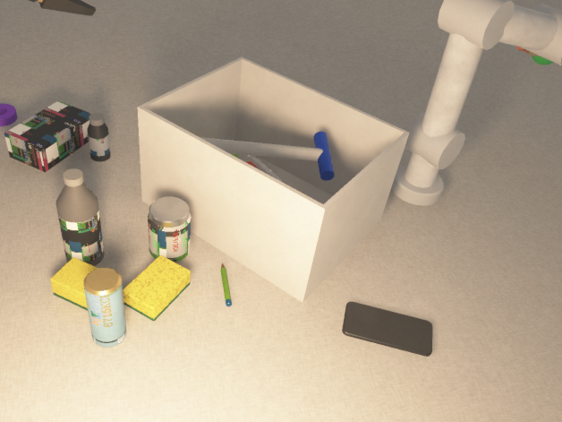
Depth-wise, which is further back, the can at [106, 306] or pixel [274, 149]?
pixel [274, 149]
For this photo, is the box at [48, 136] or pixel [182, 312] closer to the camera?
pixel [182, 312]
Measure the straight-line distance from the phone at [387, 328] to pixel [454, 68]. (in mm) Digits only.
494
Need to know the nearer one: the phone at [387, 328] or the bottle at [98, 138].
phone
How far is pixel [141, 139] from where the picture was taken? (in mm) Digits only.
1028
